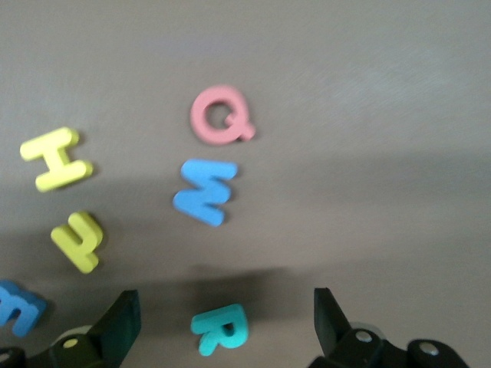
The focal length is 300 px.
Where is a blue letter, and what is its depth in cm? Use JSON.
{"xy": [198, 202], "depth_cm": 17.8}
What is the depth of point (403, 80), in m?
0.178
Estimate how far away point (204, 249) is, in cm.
18.9
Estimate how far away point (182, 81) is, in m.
0.176
